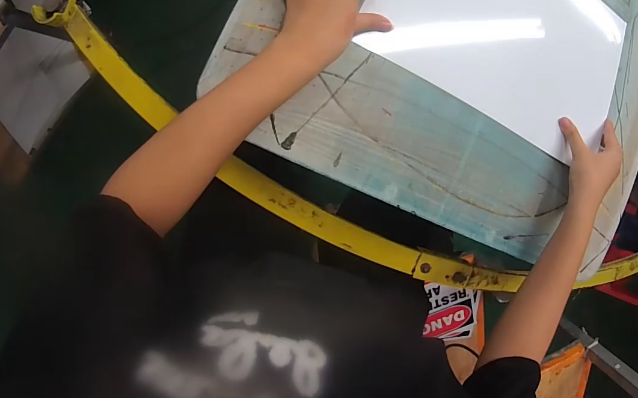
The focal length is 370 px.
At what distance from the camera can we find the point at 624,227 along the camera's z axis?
789mm

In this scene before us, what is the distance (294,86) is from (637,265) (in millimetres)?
883

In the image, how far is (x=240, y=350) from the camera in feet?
0.718

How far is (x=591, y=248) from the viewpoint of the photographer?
1.401 ft

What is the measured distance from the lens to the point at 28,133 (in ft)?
3.231

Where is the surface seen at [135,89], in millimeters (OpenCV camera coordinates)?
(-268, -152, 473)

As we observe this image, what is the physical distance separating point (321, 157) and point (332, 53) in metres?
0.108

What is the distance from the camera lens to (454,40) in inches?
33.34

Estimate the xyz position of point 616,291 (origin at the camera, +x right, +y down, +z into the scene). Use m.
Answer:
(1.286, 0.457, 1.191)

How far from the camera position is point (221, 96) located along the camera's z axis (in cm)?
27.4

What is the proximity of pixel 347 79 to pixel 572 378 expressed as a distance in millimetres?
789

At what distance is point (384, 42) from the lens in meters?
0.897

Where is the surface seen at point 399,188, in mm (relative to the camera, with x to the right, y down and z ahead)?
(84, -11, 381)

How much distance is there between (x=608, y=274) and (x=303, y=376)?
2.519 ft

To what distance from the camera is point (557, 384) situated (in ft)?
1.971

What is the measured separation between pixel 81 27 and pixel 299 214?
1.484ft

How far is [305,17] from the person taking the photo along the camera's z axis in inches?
11.06
